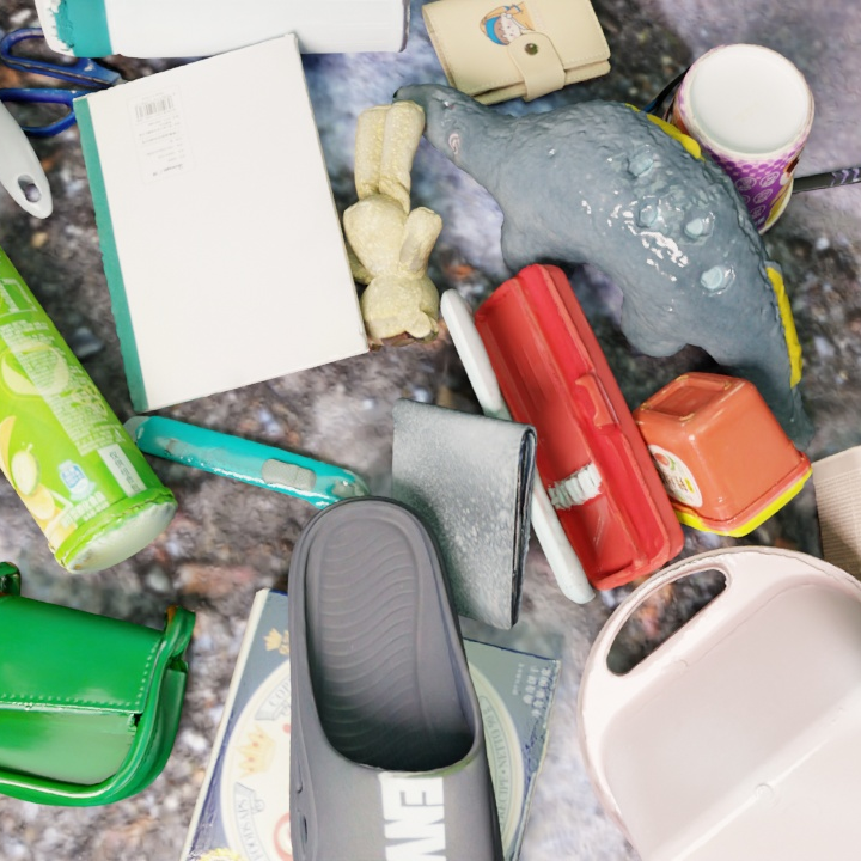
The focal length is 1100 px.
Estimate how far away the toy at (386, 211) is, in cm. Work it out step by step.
Edge pixels: (372, 106), (410, 338)
Actual size ≈ 14.7 cm
Apparent size = sqrt((410 - 372)^2 + (338 - 106)^2) = 235 px
Distance = focal length * actual size / apparent size = 1100 * 14.7 / 235 = 68.8 cm
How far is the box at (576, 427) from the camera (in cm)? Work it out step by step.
Edge pixels: (501, 284), (632, 580)
Actual size ≈ 19.5 cm
Apparent size = sqrt((632 - 501)^2 + (580 - 284)^2) = 324 px
Distance = focal length * actual size / apparent size = 1100 * 19.5 / 324 = 66.2 cm
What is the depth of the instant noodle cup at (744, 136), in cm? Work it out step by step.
Edge pixels: (685, 72), (788, 202)
Actual size ≈ 10.9 cm
Apparent size = sqrt((788 - 685)^2 + (202 - 72)^2) = 166 px
Distance = focal length * actual size / apparent size = 1100 * 10.9 / 166 = 72.2 cm
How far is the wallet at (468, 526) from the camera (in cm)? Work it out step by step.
Edge pixels: (478, 415), (464, 617)
Actual size ≈ 11.7 cm
Apparent size = sqrt((478 - 464)^2 + (617 - 415)^2) = 202 px
Distance = focal length * actual size / apparent size = 1100 * 11.7 / 202 = 63.7 cm
